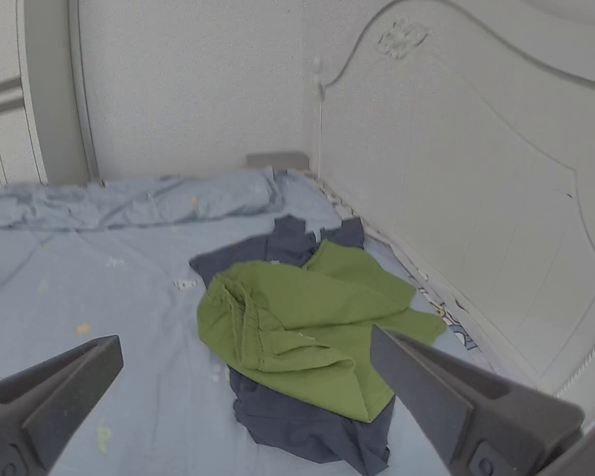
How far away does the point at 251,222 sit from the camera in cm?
85.5

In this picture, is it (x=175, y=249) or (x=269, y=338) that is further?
(x=175, y=249)

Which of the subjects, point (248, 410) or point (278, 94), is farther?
point (278, 94)

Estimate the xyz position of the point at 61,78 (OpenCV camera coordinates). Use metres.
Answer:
(-1.443, -0.983, 1.072)

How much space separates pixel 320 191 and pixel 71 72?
1.81 meters

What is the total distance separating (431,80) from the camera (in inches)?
20.04

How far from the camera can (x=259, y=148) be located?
5.904ft

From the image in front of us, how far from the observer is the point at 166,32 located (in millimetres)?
1289

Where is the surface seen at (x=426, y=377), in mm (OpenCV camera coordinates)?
(37, 39, 70)

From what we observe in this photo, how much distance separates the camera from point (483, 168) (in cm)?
44.0

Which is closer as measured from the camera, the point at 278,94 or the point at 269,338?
the point at 269,338

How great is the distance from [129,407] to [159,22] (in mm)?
1992

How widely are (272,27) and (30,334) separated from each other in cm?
196.9

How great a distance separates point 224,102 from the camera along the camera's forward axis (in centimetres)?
160.4

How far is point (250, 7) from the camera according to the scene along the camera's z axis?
53.27 inches

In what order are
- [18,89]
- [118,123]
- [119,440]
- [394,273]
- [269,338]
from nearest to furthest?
[119,440], [269,338], [394,273], [18,89], [118,123]

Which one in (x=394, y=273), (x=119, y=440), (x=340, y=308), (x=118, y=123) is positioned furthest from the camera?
(x=118, y=123)

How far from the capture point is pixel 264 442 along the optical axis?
298mm

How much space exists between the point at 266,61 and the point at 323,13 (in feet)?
2.09

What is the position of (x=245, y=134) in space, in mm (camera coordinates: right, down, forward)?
(-340, -711, 1732)

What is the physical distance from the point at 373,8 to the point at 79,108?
187.8 centimetres

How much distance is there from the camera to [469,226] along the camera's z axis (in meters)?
0.49

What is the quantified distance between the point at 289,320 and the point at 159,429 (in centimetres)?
26.3
